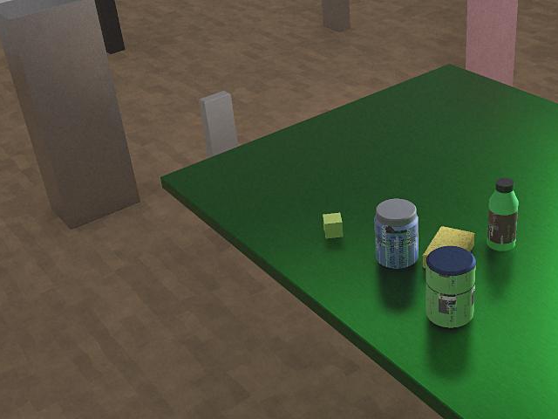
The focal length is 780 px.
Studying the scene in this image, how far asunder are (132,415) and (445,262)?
4.010ft

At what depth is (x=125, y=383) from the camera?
86.84 inches

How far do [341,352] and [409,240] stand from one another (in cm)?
97.2

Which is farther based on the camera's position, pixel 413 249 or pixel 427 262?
pixel 413 249

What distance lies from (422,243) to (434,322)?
0.732 ft

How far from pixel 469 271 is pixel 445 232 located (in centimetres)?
22.3

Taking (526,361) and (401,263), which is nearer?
(526,361)

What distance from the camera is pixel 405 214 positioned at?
130.3 centimetres

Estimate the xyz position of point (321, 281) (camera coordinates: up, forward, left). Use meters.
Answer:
(-0.123, 1.342, -0.073)

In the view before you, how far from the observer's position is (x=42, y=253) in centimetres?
280.6

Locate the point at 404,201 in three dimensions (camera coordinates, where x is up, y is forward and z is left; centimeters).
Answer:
(1.4, 133.8, -21.4)

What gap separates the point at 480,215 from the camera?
1.463 m

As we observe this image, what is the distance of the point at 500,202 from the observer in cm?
131.7

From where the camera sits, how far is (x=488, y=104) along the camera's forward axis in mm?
1856

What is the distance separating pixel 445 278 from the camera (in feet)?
3.786

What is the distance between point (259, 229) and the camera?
149.9 cm
